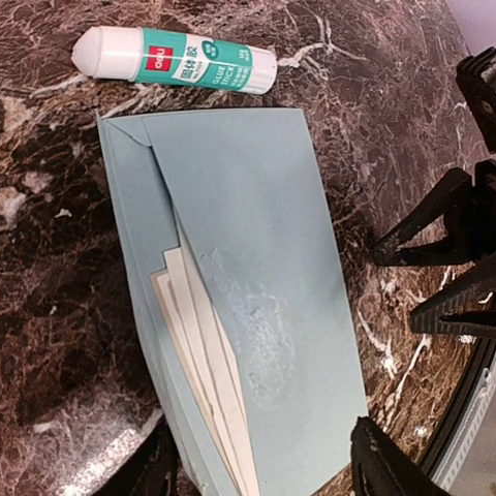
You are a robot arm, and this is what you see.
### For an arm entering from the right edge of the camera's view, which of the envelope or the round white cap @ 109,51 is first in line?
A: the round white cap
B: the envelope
B

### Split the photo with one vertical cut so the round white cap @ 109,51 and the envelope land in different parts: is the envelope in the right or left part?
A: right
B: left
A

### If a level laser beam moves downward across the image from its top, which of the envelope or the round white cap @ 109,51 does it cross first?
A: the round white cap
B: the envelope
A

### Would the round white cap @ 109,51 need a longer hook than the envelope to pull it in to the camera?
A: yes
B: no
B

